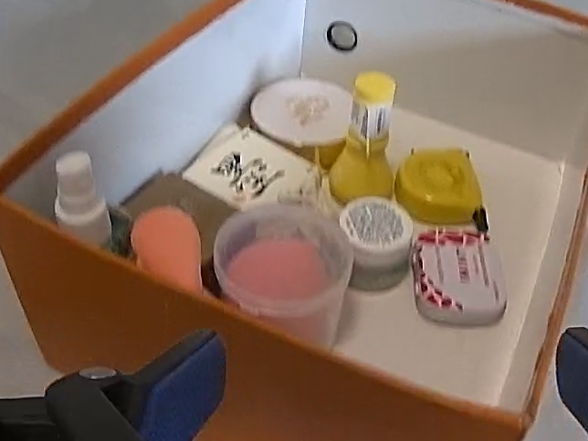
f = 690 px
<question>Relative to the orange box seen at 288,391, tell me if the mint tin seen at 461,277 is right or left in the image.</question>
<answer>Right.</answer>
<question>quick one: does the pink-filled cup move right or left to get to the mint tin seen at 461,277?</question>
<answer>Right.</answer>
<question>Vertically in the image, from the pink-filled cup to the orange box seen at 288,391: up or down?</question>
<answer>Down.</answer>
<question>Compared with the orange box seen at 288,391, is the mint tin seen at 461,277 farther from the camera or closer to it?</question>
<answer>Farther.</answer>
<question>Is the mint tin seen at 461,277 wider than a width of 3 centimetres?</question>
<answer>Yes.</answer>
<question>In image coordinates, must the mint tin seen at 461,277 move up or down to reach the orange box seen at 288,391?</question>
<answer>Down.</answer>
